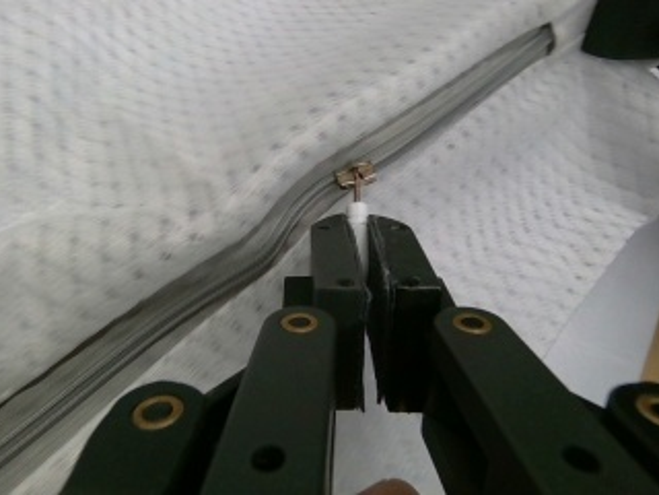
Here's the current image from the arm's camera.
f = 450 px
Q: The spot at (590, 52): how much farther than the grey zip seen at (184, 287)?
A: 6.1 cm.
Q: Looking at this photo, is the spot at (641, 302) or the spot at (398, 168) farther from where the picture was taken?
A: The spot at (641, 302).
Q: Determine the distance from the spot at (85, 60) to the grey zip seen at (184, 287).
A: 7.2 cm.
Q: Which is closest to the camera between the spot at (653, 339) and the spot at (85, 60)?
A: The spot at (85, 60).
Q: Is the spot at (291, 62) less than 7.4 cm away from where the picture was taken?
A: No.
